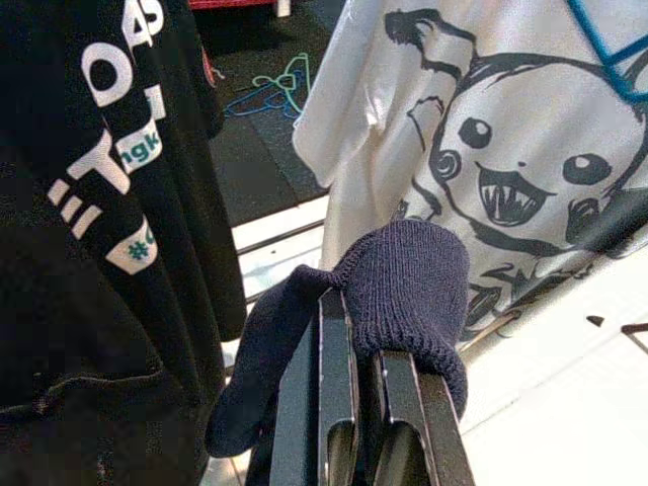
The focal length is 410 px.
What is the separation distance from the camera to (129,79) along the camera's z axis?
0.741 feet

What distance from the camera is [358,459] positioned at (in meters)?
0.067

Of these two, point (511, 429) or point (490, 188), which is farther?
point (511, 429)

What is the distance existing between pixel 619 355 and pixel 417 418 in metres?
1.191

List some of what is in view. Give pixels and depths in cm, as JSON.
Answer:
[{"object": "navy knit garment", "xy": [399, 279], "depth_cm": 8.7}]

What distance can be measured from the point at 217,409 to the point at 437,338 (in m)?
0.093

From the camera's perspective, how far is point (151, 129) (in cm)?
25.9

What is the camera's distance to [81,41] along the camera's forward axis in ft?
0.620

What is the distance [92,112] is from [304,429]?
0.197 meters

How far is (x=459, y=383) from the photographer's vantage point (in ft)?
0.242

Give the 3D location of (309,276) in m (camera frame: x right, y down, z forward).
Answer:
(-0.004, 0.010, 0.110)

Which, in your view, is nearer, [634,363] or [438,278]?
[438,278]

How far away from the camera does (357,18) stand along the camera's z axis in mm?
416

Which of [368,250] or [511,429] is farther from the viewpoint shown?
[511,429]

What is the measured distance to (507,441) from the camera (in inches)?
33.42

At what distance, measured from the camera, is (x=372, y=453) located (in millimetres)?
64

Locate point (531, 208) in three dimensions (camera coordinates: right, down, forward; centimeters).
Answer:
(21.5, -3.3, 42.3)

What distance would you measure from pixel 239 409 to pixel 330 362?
0.072 meters
